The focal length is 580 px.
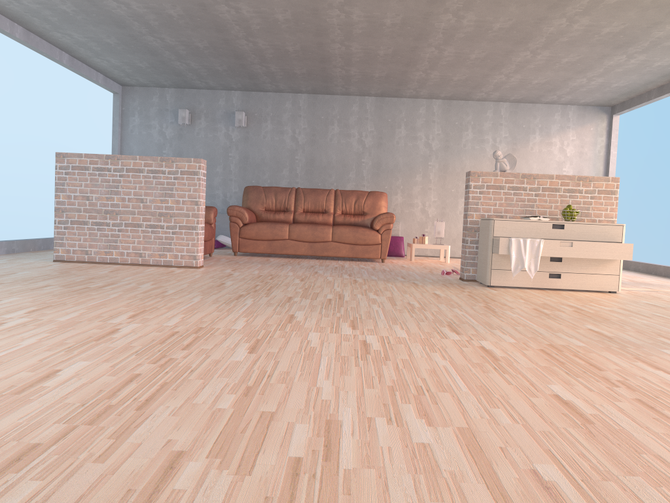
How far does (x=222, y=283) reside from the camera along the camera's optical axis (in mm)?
4496

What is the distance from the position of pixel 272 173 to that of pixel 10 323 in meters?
6.73

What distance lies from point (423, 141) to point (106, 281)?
6.01 m

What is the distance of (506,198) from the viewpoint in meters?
5.52

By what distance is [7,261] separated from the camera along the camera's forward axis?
5449mm

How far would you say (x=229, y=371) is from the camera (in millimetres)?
2021

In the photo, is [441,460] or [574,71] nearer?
[441,460]

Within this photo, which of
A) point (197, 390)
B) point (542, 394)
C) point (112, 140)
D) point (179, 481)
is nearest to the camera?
point (179, 481)

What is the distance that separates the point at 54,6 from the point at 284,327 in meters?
4.64

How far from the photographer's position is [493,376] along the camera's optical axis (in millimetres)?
2104

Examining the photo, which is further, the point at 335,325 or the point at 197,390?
the point at 335,325

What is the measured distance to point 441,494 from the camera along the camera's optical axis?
1.18 meters

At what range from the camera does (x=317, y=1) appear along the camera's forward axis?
5.19 m

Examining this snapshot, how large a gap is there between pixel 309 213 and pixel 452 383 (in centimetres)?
627

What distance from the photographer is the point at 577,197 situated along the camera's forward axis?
5505 mm

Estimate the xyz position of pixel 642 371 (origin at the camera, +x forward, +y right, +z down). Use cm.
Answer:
(229, 121, 47)

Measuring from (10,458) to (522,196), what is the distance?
5026 millimetres

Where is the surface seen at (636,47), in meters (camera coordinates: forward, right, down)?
(6.06, 3.15, -2.13)

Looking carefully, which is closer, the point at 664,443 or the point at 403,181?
the point at 664,443

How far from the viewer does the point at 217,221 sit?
9070 mm

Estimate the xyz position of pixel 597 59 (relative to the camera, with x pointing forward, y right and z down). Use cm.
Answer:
(655, 296, -217)

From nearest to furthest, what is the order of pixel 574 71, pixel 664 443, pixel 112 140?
pixel 664 443, pixel 574 71, pixel 112 140

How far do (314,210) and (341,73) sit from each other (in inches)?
74.3
